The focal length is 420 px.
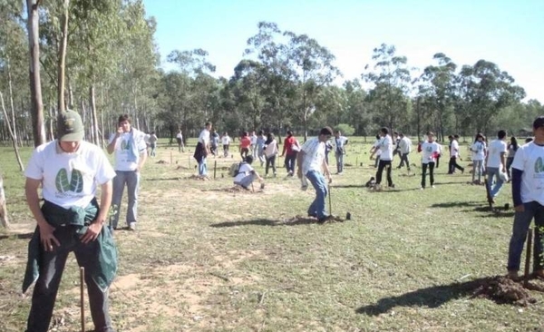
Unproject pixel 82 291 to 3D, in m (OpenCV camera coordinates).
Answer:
(-1.55, 1.02, 3.40)

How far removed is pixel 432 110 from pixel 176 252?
61.6 meters

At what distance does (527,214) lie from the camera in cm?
519

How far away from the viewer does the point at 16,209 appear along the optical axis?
989 centimetres

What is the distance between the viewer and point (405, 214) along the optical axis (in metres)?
9.95

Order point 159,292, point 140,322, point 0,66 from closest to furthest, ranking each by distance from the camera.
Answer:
point 140,322 < point 159,292 < point 0,66

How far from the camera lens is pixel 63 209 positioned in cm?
336

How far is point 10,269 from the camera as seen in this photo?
560 cm

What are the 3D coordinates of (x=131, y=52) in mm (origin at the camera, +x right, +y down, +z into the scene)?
(-12541, -10121, 37156)

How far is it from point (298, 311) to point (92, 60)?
14840 millimetres

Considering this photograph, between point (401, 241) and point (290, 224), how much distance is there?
7.43 ft

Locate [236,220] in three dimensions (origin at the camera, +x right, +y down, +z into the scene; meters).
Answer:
(-0.77, 1.18, 9.02)

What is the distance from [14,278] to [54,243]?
259 centimetres

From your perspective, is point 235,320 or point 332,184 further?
point 332,184

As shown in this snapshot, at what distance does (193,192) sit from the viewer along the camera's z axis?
42.0ft

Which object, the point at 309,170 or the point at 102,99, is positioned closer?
the point at 309,170

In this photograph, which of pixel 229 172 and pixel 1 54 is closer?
pixel 229 172

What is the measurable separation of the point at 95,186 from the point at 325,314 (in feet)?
8.87

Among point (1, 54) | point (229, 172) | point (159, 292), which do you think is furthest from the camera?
point (1, 54)

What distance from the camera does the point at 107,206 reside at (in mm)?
3508

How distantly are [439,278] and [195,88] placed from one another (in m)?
50.3

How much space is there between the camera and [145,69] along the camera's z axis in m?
39.7

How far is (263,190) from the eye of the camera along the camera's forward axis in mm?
13352
